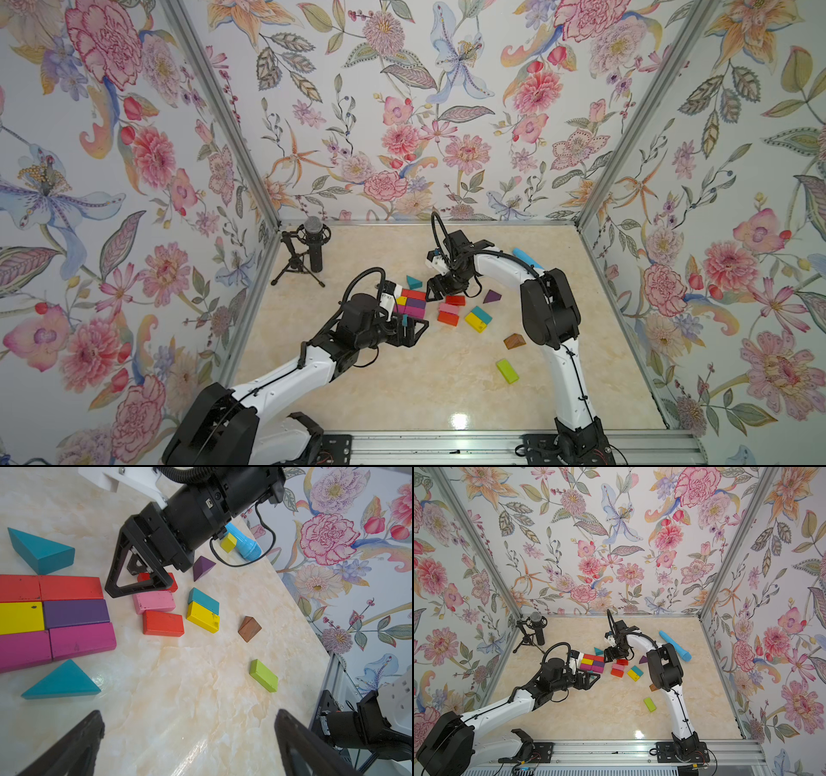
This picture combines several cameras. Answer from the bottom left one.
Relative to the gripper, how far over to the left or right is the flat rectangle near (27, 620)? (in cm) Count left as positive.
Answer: 15.5
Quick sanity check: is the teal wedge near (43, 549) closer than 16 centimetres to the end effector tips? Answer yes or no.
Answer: no
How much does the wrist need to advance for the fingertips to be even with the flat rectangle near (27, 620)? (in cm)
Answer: 8.9
